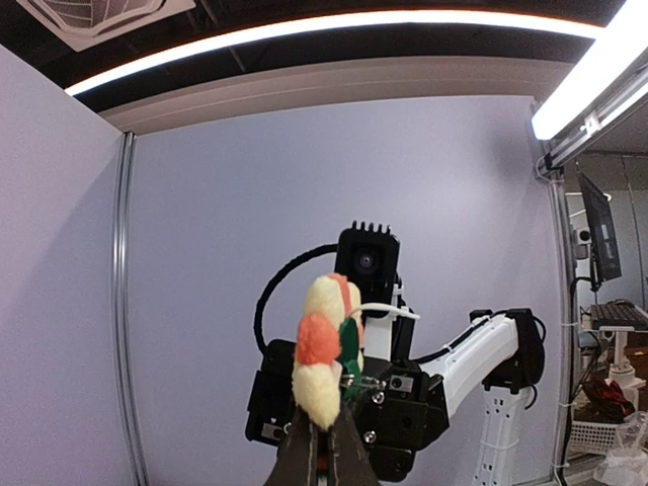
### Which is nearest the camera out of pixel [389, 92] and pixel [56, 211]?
pixel [56, 211]

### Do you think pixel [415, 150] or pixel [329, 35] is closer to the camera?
pixel [415, 150]

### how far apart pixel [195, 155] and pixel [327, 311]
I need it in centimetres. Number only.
78.8

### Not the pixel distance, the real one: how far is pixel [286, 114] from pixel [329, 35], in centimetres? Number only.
187.8

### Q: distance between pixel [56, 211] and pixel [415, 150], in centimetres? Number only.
78.0

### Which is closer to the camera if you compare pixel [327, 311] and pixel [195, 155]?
pixel [327, 311]

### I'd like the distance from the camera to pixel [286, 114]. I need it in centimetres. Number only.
76.8

